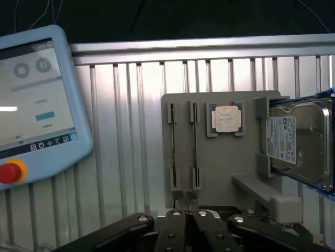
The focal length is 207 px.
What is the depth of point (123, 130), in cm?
35.7
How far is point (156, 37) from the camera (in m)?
1.132
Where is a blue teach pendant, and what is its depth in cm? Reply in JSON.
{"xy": [37, 100], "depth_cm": 32.0}
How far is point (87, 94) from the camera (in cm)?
35.2
